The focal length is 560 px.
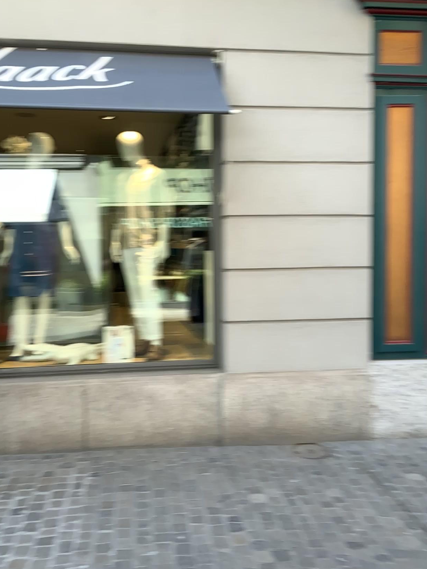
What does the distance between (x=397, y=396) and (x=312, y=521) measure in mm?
1648

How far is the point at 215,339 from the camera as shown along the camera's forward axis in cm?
432

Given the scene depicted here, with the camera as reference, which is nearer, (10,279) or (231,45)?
(231,45)

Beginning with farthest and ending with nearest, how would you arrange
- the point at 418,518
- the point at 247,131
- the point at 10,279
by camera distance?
the point at 10,279 > the point at 247,131 > the point at 418,518

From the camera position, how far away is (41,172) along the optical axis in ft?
14.8

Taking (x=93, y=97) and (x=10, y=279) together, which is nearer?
(x=93, y=97)

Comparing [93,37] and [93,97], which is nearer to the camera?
[93,97]

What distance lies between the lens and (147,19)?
3.97m

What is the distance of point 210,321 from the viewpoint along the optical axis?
4.36 meters

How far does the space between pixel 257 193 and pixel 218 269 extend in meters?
0.64

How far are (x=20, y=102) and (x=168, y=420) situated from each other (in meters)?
2.45

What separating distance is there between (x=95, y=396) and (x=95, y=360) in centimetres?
33

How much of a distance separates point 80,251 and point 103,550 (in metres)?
2.49

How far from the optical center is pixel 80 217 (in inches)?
182

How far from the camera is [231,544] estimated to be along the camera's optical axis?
114 inches

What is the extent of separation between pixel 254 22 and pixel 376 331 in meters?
2.54

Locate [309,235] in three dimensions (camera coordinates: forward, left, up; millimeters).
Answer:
(4261, -735, 376)

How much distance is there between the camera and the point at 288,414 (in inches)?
170

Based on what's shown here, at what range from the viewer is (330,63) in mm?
4190

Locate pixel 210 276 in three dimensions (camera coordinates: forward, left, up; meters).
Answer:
(4.31, 0.02, 0.06)

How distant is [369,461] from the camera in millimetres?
3965

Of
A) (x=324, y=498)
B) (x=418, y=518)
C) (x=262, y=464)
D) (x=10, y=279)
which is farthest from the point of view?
(x=10, y=279)

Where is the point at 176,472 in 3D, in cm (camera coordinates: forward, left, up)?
(373, 25, -125)
